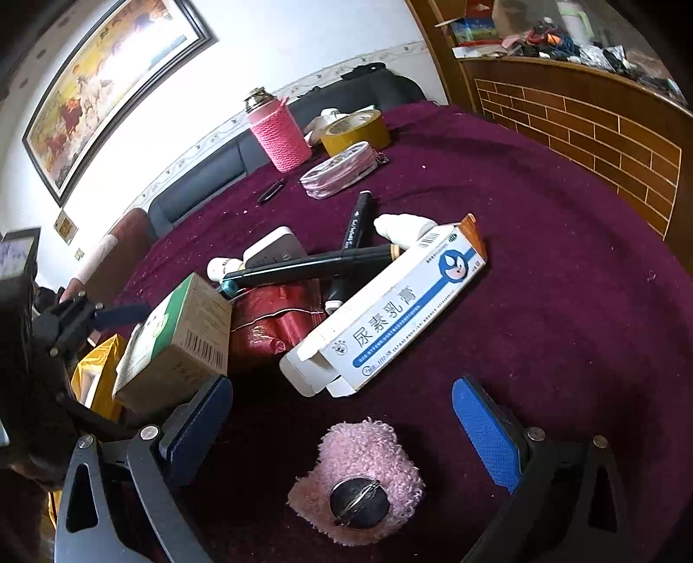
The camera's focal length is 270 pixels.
Q: Out of point (511,190) and point (393,290), which is closer in?
A: point (393,290)
Q: Out of point (152,339) and point (393,444), which is closer in?
A: point (393,444)
Q: Out of point (553,228) and point (551,411), which is closer in?
A: point (551,411)
Q: Guess how far point (153,317) is from the lens. Roughly is fine.
A: 16 centimetres
